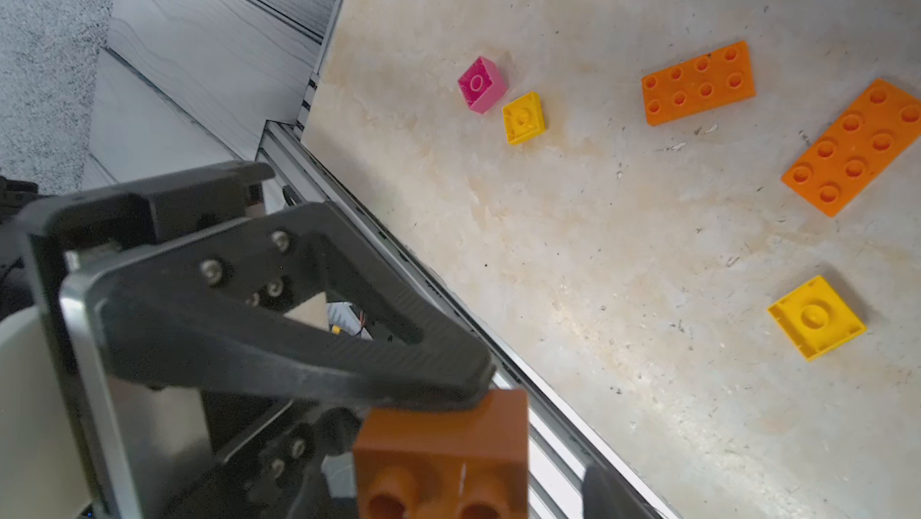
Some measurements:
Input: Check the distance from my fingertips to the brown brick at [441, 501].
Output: Approximately 1.3 centimetres.
